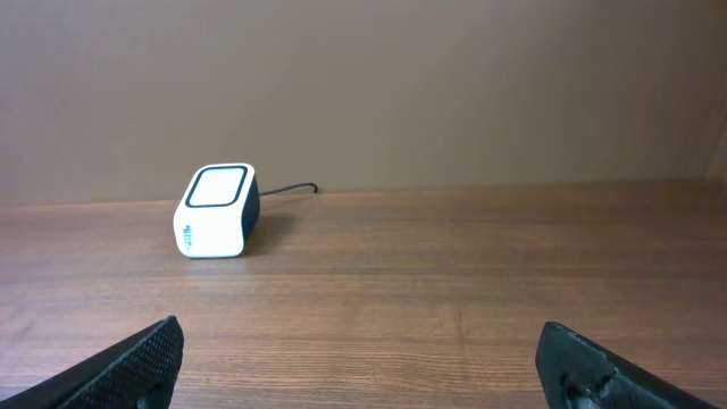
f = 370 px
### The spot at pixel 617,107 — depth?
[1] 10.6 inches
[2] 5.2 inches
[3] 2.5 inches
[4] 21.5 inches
[4] 21.5 inches

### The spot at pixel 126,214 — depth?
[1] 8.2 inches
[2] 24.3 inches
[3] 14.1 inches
[2] 24.3 inches

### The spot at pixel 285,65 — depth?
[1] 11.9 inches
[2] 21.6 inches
[2] 21.6 inches

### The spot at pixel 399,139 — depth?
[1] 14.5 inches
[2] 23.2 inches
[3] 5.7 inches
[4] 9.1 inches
[2] 23.2 inches

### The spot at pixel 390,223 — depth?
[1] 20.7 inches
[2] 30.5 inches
[1] 20.7 inches

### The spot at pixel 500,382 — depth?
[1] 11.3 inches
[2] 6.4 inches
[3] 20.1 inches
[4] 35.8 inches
[1] 11.3 inches

